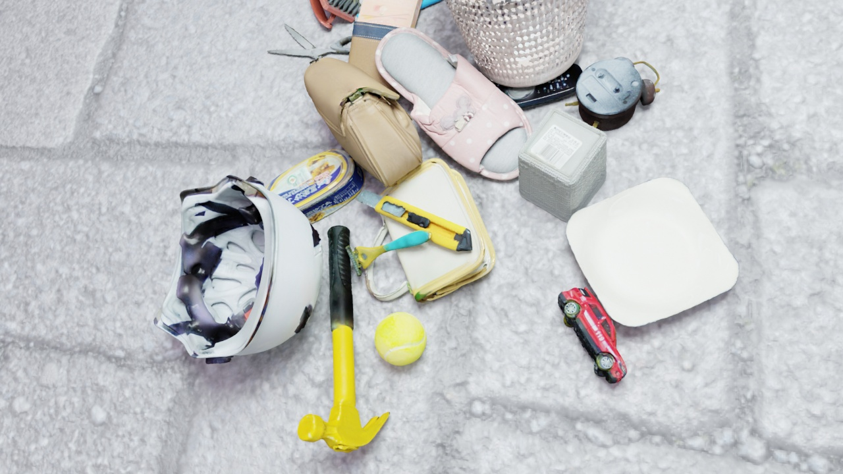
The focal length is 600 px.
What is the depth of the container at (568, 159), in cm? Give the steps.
Opposite edges: (587, 124), (539, 207)
Actual size across the view ≈ 12.0 cm
Size in the image = √((587 - 539)² + (207 - 124)²) = 96 px
Depth = focal length × actual size / size in the image = 600 × 12.0 / 96 = 75.0 cm
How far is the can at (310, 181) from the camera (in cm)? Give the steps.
Opposite edges: (268, 188), (364, 176)
Actual size across the view ≈ 13.8 cm
Size in the image = √((364 - 268)² + (188 - 176)²) = 97 px
Depth = focal length × actual size / size in the image = 600 × 13.8 / 97 = 85.4 cm
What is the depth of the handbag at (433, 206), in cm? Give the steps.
Opposite edges: (430, 158), (429, 301)
Actual size across the view ≈ 18.9 cm
Size in the image = √((430 - 429)² + (301 - 158)²) = 143 px
Depth = focal length × actual size / size in the image = 600 × 18.9 / 143 = 79.3 cm
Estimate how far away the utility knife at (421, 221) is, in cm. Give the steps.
Opposite edges: (357, 196), (472, 244)
Actual size across the view ≈ 15.9 cm
Size in the image = √((472 - 357)² + (244 - 196)²) = 125 px
Depth = focal length × actual size / size in the image = 600 × 15.9 / 125 = 76.3 cm
